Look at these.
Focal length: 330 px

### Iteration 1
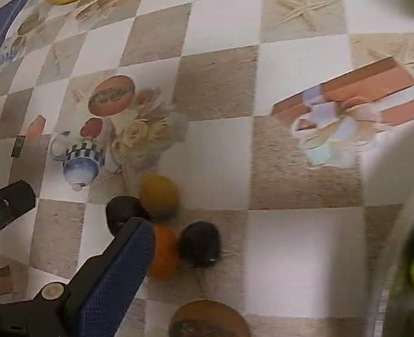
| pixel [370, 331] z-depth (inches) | 4.6 |
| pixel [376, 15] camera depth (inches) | 7.7 |

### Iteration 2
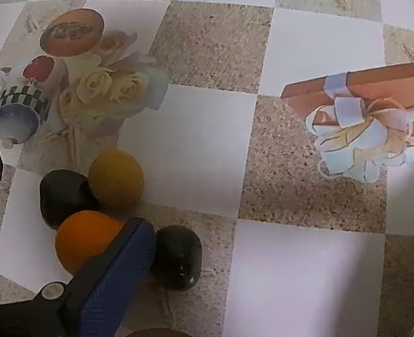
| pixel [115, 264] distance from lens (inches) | 3.7 |
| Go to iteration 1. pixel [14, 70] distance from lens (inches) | 15.1 |
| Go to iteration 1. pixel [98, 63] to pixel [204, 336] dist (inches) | 9.8 |
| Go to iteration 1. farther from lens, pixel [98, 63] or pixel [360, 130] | pixel [98, 63] |
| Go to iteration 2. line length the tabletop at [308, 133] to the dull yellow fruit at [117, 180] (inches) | 3.5 |
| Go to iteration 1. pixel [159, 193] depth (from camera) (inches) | 7.8 |
